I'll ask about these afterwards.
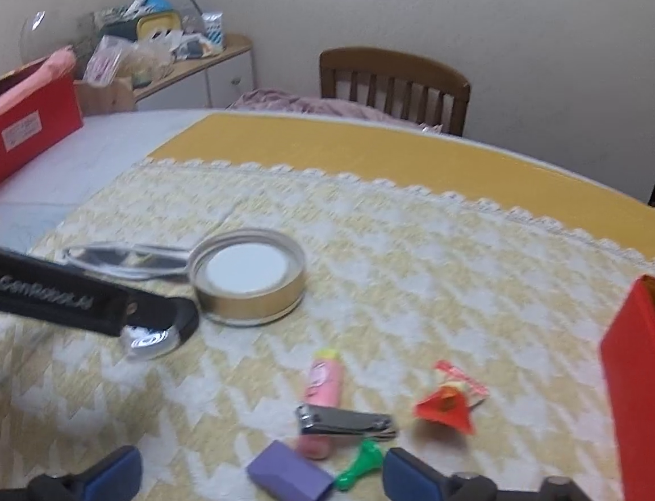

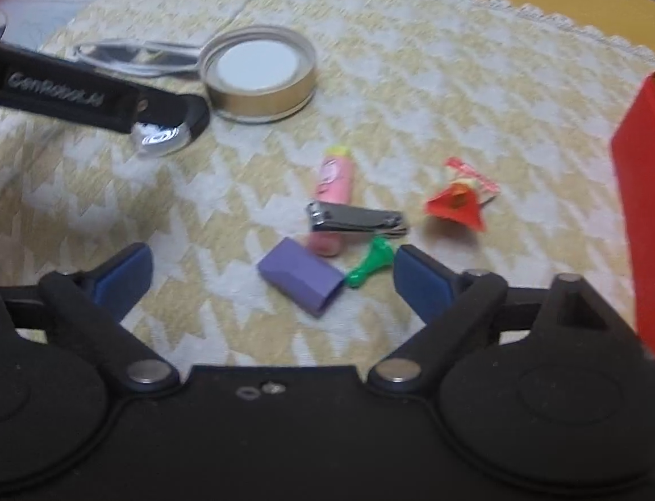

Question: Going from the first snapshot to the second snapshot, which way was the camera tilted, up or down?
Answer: down

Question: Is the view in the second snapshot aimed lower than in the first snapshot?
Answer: yes

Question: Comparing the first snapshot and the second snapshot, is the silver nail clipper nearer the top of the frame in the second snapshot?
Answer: yes

